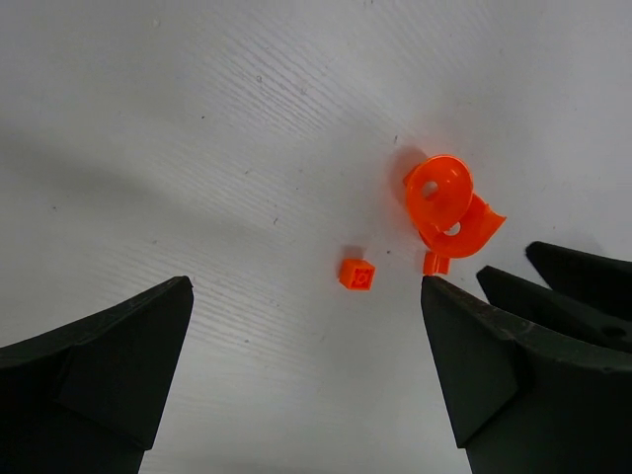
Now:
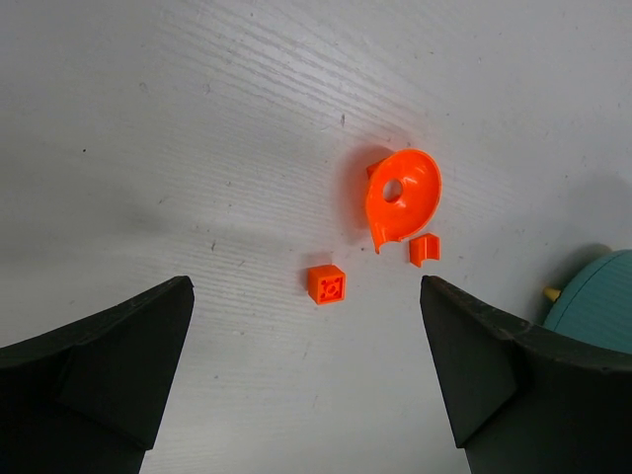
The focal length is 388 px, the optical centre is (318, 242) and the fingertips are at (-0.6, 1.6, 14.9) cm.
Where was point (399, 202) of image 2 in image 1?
[436, 202]
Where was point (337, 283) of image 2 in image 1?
[366, 274]
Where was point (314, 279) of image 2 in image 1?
[348, 267]
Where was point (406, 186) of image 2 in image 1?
[440, 188]
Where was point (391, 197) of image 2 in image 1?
[429, 196]
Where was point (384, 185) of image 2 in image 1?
[422, 185]
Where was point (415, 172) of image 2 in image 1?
[449, 177]
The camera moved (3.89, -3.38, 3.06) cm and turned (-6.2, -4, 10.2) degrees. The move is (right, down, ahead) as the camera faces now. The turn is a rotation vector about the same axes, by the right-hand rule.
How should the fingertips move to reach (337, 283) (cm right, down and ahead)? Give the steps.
Same point in image 1: (366, 274)
Lens distortion: small
Corrected for the turn = (366, 274) rotated by (6.2, 4, -10.2) degrees = (395, 221)
Parallax in y = 221 - 283 = -62 px
Pixels from centre = 221 - 242 = -21 px
Depth = (focal length × move down - pixels from centre × move ahead) / parallax = (388 × (-3.38) - (-21) × 3.06) / (-62) = (-1311.44 - (-64.26)) / (-62) = -1247.18 / (-62) = 20.1 cm
Right of the camera = (x - centre x) × depth / focal length = (337 - 318) × 20.1 / 388 = 1.0 cm
Down from the camera = (y - centre y) × depth / focal length = (283 - 242) × 20.1 / 388 = 2.1 cm
From the fingertips = (right, down, depth) - fingertips = (1.0, 2.1, 20.1) - (-0.6, 1.6, 14.9) = (1.6, 0.5, 5.2) cm
Between the fingers? no
